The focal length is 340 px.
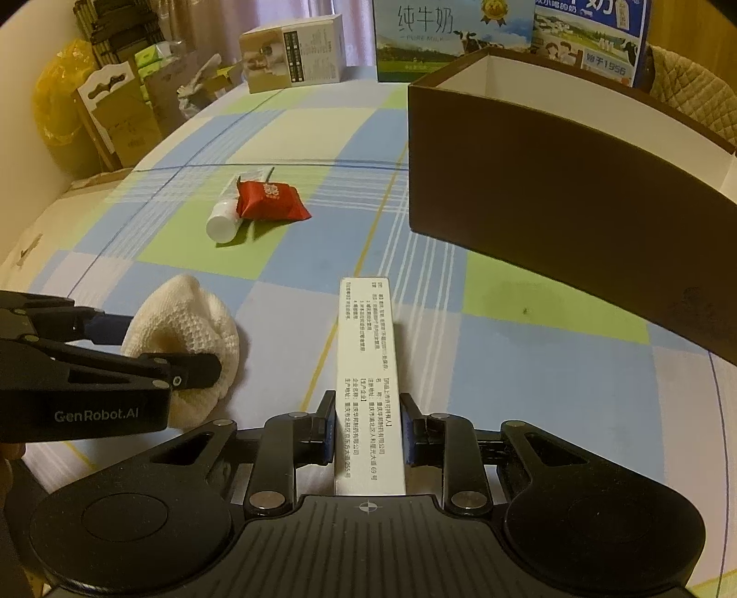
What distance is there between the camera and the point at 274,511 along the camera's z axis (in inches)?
2.16

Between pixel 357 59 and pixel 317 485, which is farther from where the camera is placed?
pixel 357 59

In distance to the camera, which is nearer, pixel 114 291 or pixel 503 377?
pixel 503 377

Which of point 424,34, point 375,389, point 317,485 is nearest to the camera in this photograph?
point 375,389

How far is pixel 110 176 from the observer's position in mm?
1010

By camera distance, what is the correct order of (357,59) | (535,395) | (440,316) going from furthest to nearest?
1. (357,59)
2. (440,316)
3. (535,395)

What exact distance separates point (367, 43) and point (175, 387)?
1.59m

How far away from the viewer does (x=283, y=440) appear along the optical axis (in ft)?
0.27

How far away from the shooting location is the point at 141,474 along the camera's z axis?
0.184 ft

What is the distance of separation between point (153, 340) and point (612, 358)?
26.6 centimetres

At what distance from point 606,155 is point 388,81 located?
0.51 meters

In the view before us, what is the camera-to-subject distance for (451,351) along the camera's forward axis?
0.20 metres

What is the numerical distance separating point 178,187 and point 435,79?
1.017 ft

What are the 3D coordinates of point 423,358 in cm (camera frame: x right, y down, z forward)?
(3.2, 2.3, 19.4)

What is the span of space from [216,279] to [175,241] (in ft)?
0.28

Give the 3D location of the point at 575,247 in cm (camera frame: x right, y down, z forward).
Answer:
(13.6, -4.7, 19.3)

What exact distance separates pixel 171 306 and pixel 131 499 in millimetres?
127

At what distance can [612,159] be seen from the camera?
0.14 metres

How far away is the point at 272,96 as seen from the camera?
509 millimetres

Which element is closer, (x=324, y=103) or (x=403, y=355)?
(x=403, y=355)

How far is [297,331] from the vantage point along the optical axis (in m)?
0.21

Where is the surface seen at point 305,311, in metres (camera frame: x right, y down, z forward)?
(-0.040, -0.004, 0.220)

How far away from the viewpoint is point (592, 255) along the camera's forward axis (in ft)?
0.62
